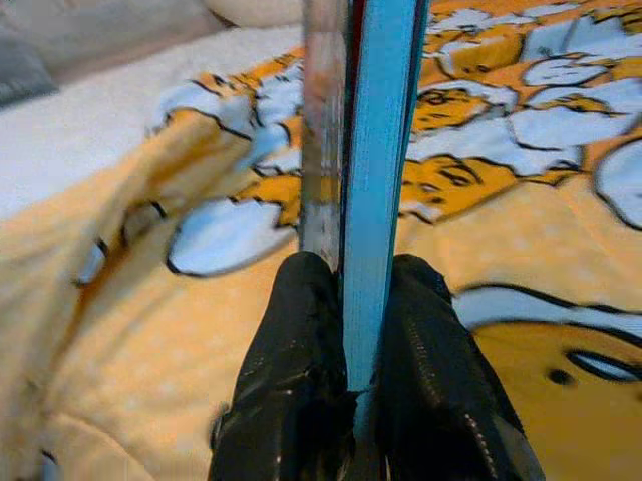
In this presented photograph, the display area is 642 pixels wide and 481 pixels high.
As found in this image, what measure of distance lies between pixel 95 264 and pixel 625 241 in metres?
0.412

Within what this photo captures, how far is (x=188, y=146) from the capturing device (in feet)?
1.406

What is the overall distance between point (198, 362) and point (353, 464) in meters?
0.237

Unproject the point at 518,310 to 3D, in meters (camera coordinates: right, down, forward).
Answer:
(0.123, 0.046, 0.258)

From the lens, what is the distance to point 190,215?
1.432ft

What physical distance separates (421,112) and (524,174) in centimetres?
21.1

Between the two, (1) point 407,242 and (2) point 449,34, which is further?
(2) point 449,34

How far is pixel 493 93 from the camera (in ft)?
1.849

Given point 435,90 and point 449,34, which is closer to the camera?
point 435,90

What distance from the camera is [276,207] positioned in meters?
0.418

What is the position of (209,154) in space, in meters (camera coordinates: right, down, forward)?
(-0.129, -0.092, 0.458)

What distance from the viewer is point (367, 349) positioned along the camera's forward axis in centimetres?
7.4

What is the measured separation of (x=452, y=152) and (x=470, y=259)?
173 mm

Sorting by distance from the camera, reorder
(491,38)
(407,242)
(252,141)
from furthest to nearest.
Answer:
(491,38) > (252,141) > (407,242)

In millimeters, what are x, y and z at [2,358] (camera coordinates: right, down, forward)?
(-256, 97, 325)

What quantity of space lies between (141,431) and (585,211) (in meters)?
0.360

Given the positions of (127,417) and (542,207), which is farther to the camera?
(542,207)

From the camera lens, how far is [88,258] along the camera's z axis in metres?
0.343

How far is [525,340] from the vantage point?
0.240 m

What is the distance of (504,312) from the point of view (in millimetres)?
259

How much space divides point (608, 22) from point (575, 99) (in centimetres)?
30.3

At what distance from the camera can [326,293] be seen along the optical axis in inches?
2.97

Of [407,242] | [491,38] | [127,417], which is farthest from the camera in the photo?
[491,38]
